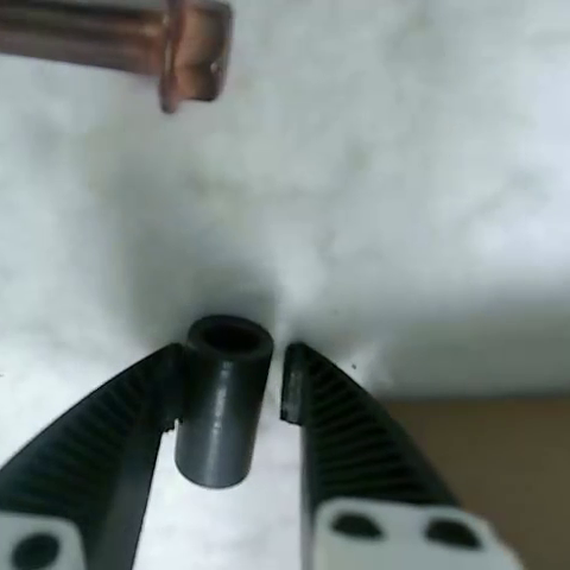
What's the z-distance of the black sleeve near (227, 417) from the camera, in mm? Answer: 115 millimetres, roughly.
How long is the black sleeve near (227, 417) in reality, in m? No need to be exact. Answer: 0.04 metres or so.
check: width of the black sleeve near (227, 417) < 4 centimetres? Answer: yes
